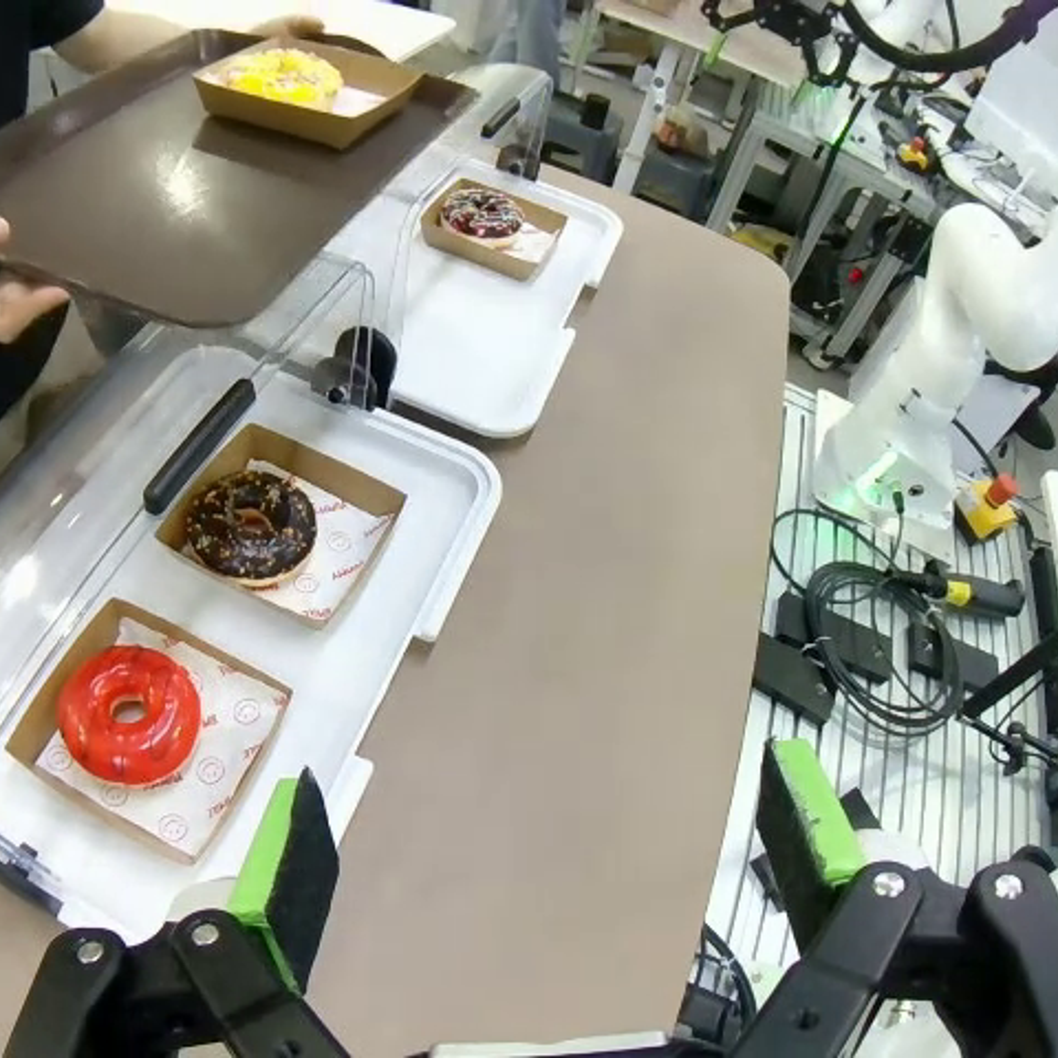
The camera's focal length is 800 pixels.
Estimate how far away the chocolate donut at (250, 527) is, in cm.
59.0
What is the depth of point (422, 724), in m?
0.533
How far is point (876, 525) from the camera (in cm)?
95.1
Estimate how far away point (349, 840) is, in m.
0.476
